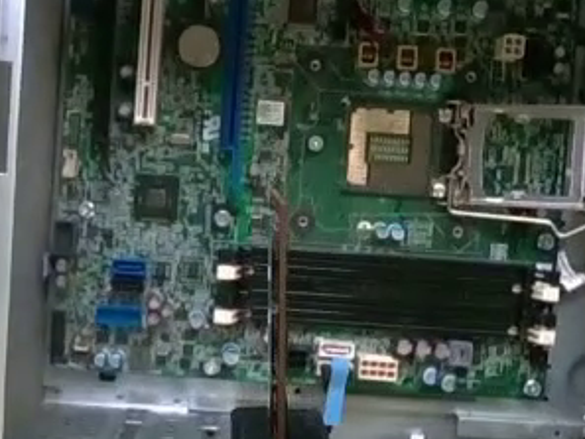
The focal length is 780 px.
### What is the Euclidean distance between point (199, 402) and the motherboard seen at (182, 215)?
0.096 m.

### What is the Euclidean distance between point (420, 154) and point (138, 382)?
0.180 m.

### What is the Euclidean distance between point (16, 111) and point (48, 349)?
0.182 m.

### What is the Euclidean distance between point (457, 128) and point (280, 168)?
0.086 m.

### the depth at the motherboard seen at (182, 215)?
0.376 m.

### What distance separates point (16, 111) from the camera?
0.220 m.

